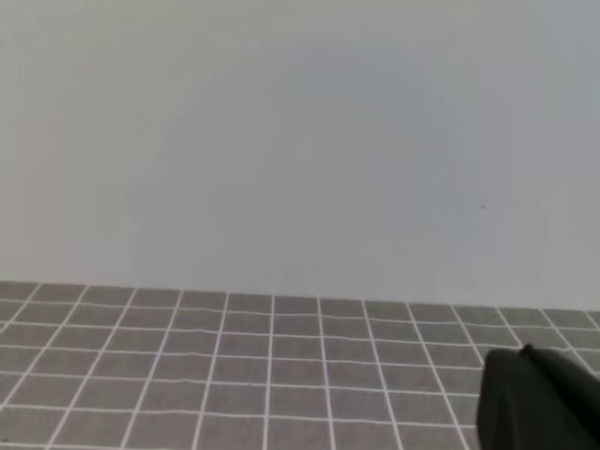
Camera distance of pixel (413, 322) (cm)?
Pixel (413, 322) lies at roughly 60.6 cm from the camera.
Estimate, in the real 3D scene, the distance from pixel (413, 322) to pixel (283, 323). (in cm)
Straight-line distance, pixel (413, 322) to pixel (283, 323): 13.9 cm.
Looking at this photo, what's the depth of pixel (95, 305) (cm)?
The z-distance from the camera to pixel (95, 305) is 59.1 cm.
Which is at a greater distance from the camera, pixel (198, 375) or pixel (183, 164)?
Given pixel (198, 375) and pixel (183, 164), the farther one from the lens is pixel (183, 164).
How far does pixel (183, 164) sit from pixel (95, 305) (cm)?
The vector from pixel (95, 305) to pixel (183, 164) has a length of 17.2 cm.
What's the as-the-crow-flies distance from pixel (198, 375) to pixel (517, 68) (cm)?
The distance of pixel (198, 375) from pixel (517, 68) is about 40.3 cm.
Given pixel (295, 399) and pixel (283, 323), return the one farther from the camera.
From the camera's viewpoint, the farther of pixel (295, 399) and pixel (283, 323) is pixel (283, 323).
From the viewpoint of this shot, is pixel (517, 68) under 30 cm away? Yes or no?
no
